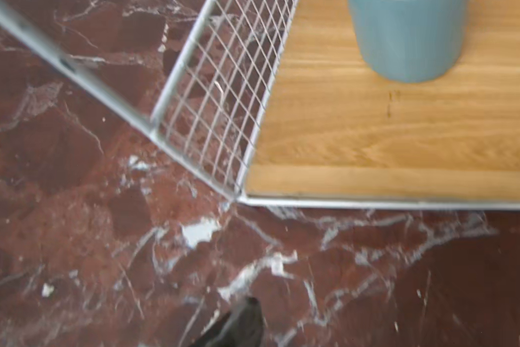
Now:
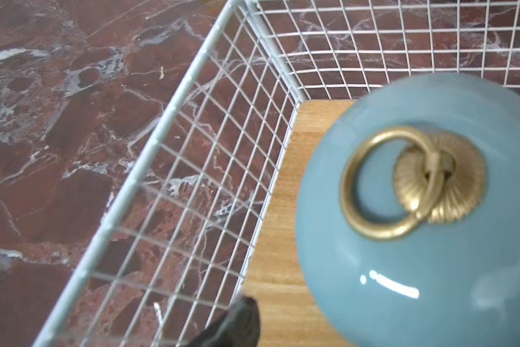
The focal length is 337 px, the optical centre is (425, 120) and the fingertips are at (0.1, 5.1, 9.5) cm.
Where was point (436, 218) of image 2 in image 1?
out of view
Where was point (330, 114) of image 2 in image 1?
out of view
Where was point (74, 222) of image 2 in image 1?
[141, 40]
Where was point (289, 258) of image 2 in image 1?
[309, 47]
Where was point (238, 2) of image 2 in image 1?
out of view
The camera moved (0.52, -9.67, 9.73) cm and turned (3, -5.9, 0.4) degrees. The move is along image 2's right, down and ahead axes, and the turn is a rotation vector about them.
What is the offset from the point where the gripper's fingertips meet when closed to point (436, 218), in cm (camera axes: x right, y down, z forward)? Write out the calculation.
Match in image 1: out of view, so can't triangulate
Depth by eye: about 7.3 cm
Right of the camera = (x - centre x) * depth / focal length = (436 - 425) * 7.3 / 337 = 0.2 cm
Down from the camera = (y - centre y) * depth / focal length = (218 - 120) * 7.3 / 337 = 2.1 cm
Offset = (right, down, depth) - fingertips = (0.2, 2.1, 7.3) - (0.1, 5.1, 9.5) = (0.1, -3.0, -2.2) cm
Between the fingers? no
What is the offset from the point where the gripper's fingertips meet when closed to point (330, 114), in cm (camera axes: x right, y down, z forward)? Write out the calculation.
Match in image 1: out of view, so can't triangulate
Depth by eye: about 20.1 cm
Right of the camera = (x - centre x) * depth / focal length = (330 - 425) * 20.1 / 337 = -5.7 cm
Down from the camera = (y - centre y) * depth / focal length = (114 - 120) * 20.1 / 337 = -0.4 cm
Offset = (right, down, depth) - fingertips = (-5.7, -0.4, 20.1) - (0.1, 5.1, 9.5) = (-5.8, -5.5, 10.6) cm
Between the fingers? no
